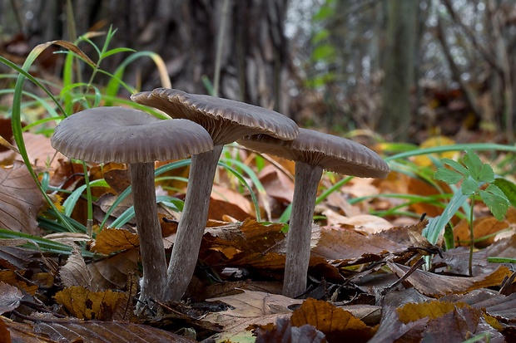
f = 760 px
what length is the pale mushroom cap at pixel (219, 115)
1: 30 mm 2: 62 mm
2

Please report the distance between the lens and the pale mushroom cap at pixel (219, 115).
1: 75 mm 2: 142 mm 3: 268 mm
3

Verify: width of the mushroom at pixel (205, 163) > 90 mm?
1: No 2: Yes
1

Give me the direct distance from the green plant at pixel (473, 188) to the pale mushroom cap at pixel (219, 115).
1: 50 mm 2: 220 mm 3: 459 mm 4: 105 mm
4

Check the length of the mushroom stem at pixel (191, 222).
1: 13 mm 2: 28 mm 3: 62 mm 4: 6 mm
3

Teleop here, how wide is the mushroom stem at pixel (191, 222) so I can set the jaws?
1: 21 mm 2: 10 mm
2

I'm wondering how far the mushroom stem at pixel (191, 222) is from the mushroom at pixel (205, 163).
24 mm

